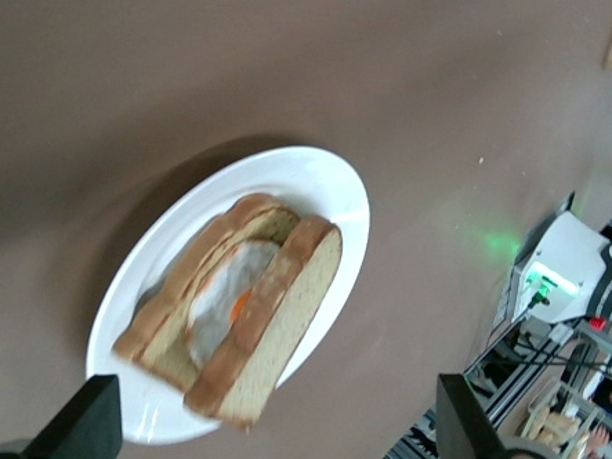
<question>does the tool need to go right to center on the plate near (314, 180)
Options: Yes | No</question>
<answer>Yes</answer>
<question>Does the egg slice near (218, 302) lie closer than 90 mm to the tips of the claw?
Options: No | Yes</question>
<answer>No</answer>
<question>In the gripper frame, how far must I translate up or down so I'm aligned with the plate near (314, 180)?
Options: up: 46 mm | down: 46 mm</question>
<answer>up: 46 mm</answer>
<question>How far does the hand have to reach forward to get level with the plate near (314, 180)?
Options: 210 mm | 141 mm</question>
<answer>210 mm</answer>
